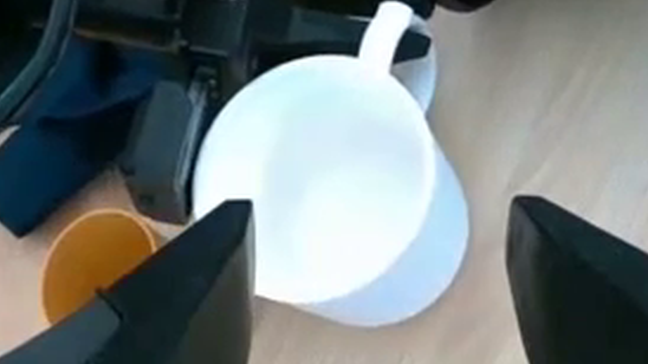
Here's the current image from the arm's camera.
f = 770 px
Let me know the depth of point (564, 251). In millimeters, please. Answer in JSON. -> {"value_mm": 88}
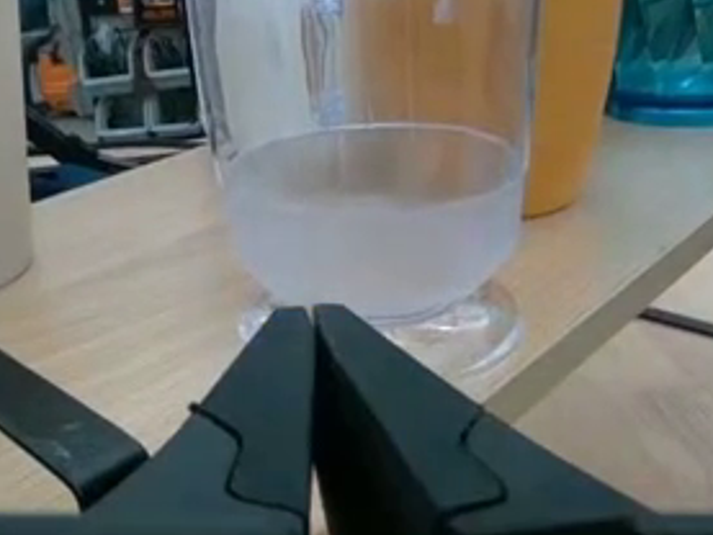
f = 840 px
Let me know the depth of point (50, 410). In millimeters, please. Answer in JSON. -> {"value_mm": 112}
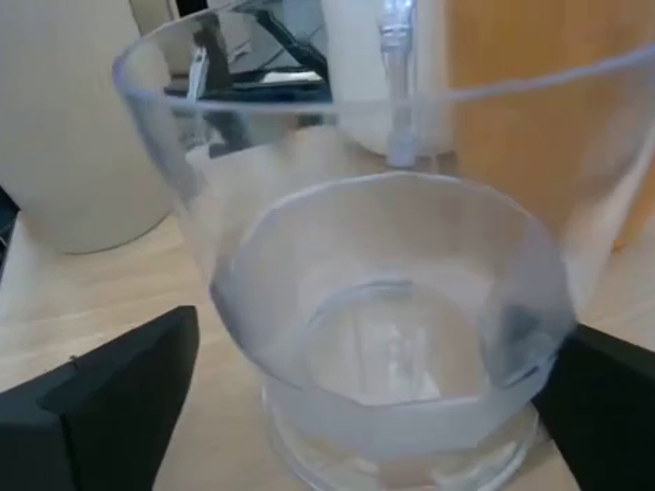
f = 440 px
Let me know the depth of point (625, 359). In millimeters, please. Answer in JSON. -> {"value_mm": 76}
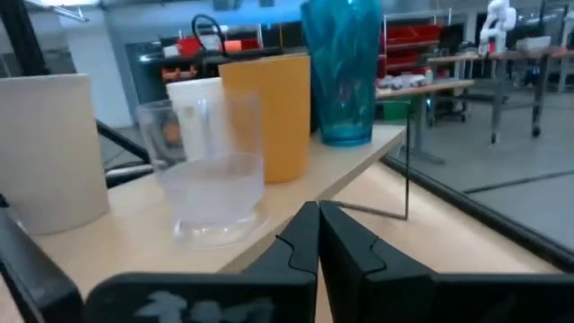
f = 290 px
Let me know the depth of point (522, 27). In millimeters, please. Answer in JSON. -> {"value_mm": 3312}
